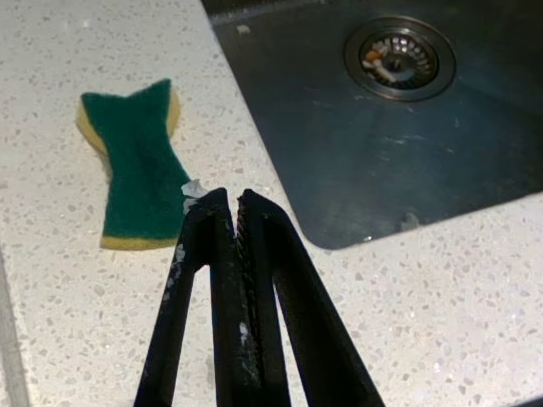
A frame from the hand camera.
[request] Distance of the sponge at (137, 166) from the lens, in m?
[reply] 0.351 m
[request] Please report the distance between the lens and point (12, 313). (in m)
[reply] 0.309 m
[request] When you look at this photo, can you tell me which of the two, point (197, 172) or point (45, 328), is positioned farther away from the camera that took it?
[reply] Point (197, 172)
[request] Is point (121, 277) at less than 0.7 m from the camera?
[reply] Yep
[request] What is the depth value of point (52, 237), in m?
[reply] 0.333 m
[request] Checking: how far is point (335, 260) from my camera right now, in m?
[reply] 0.343 m
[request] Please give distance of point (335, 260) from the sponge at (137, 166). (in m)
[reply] 0.117 m
